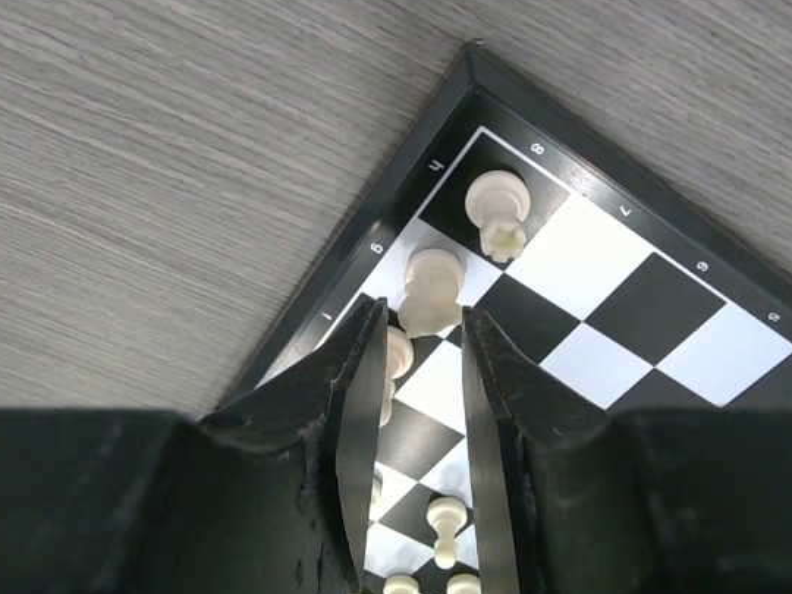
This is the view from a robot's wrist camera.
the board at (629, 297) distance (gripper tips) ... 2.7 inches
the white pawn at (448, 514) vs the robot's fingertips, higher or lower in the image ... Lower
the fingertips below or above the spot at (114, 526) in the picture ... Above
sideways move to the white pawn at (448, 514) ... Right: 0.4 inches
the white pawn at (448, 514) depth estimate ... 8.8 inches
